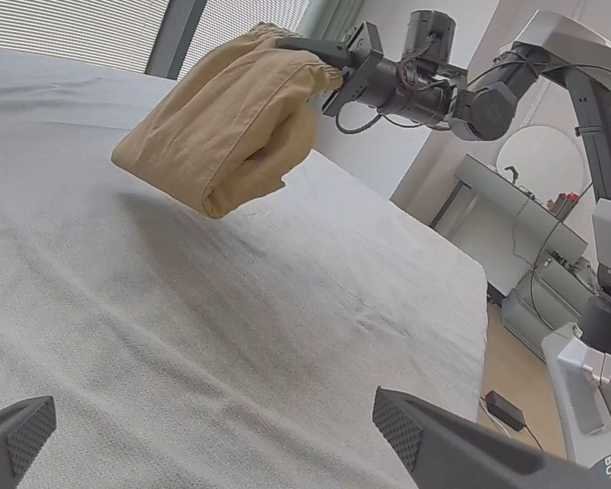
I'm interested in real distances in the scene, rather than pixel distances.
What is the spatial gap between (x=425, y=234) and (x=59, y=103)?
109.6cm

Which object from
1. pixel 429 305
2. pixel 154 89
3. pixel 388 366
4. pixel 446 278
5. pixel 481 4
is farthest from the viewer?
pixel 481 4

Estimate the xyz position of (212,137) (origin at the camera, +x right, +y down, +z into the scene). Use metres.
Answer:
(-0.082, -0.098, 0.293)

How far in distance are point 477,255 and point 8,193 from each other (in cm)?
291.1

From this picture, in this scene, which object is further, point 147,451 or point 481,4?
point 481,4

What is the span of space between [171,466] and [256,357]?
140mm

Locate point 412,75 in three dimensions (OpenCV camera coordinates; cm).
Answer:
(13.0, -18.9, 37.2)

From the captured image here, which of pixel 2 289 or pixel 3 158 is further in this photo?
pixel 3 158

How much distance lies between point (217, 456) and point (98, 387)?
10.0cm

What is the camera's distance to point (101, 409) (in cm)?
19.0

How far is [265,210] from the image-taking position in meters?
0.601

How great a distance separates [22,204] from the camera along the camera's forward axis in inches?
11.02

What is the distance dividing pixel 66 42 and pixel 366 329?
4.555 ft

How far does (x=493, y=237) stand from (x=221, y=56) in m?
2.738

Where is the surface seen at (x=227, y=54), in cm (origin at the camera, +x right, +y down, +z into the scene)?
(-7.5, -20.4, 32.7)

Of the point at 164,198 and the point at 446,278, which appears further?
the point at 446,278

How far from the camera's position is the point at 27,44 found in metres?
0.819

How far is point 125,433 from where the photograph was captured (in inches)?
7.40

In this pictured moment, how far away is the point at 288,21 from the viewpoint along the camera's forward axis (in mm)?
1716

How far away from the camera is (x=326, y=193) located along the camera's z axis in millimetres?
910

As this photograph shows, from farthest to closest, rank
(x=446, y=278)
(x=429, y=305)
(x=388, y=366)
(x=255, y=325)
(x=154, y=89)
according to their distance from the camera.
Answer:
(x=154, y=89) → (x=446, y=278) → (x=429, y=305) → (x=388, y=366) → (x=255, y=325)

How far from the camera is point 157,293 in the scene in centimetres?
30.8

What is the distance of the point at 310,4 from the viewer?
1682 millimetres
